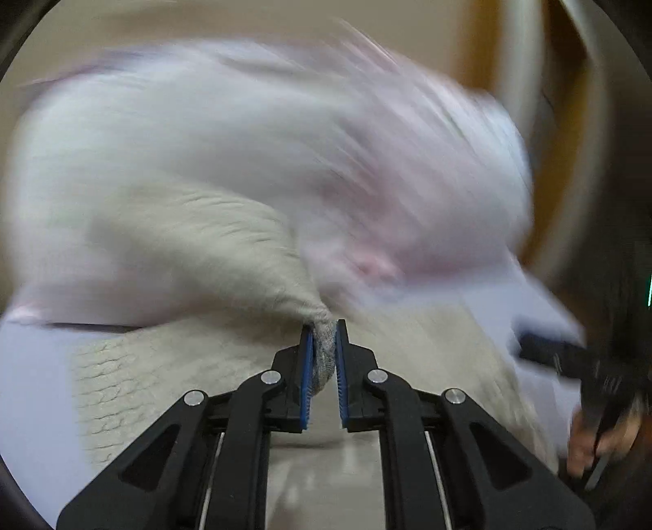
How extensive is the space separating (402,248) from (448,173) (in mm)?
153

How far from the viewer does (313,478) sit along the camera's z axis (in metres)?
0.15

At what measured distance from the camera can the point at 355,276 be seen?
356mm

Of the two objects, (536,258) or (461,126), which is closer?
(461,126)

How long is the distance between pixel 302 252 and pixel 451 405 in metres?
0.25

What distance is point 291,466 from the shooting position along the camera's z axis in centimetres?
15.3

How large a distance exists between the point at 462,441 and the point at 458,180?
16.66 inches

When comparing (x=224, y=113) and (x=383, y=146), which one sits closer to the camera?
(x=224, y=113)

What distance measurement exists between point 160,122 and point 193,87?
0.06 meters

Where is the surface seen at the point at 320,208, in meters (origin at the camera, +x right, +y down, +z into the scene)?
(-0.006, -0.071, 0.308)

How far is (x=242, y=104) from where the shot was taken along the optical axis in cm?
24.6

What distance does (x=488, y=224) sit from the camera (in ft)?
1.39

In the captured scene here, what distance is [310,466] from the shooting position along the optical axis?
154 mm

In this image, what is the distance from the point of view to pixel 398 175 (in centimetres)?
35.8

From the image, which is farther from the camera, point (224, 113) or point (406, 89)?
point (406, 89)

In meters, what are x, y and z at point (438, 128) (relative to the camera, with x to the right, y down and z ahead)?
(0.193, -0.235, 0.352)

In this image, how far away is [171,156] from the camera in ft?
0.72

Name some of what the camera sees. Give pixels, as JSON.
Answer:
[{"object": "sleeve cuff", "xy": [324, 355]}]
